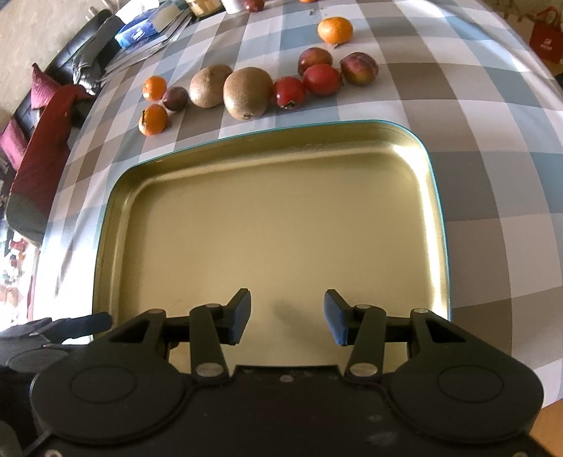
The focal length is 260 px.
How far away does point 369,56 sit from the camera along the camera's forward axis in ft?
0.69

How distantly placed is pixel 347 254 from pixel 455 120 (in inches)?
6.54

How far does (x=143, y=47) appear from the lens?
437 mm

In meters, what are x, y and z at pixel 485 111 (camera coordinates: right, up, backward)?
(0.197, 0.120, -0.187)

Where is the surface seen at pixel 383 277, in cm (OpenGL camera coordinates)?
(6.7, -3.3, -17.4)

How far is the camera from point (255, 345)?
0.18 meters

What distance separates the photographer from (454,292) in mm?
156

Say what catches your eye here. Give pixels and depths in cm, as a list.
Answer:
- checked counter (475, 116): 18.9 cm

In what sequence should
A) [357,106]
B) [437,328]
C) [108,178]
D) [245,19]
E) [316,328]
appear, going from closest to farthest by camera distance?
[437,328] → [316,328] → [357,106] → [108,178] → [245,19]

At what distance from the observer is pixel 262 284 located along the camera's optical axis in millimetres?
197

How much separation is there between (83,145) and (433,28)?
637 mm

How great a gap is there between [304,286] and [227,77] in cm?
23.5

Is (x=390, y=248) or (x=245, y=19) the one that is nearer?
(x=390, y=248)

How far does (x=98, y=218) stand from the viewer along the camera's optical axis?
0.951ft

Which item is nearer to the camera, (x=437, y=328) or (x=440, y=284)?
(x=437, y=328)

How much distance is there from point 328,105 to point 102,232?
0.27 meters

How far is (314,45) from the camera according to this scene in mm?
276

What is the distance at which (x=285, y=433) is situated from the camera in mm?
38
